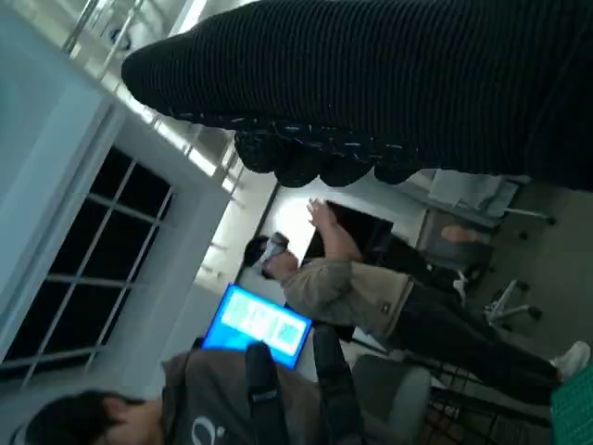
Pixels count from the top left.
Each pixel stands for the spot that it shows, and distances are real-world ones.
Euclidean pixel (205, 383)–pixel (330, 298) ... 66 centimeters
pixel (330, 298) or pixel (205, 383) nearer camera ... pixel (205, 383)
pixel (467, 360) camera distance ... 122 centimeters
